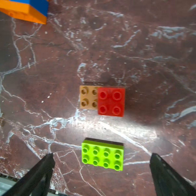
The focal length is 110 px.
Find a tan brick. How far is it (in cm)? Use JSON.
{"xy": [87, 97], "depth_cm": 15.7}
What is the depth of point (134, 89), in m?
0.15
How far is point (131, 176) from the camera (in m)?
0.17
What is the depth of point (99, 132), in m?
0.17
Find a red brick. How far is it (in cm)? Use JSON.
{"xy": [111, 101], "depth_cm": 12.9}
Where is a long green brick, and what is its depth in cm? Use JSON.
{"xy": [103, 157], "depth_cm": 16.6}
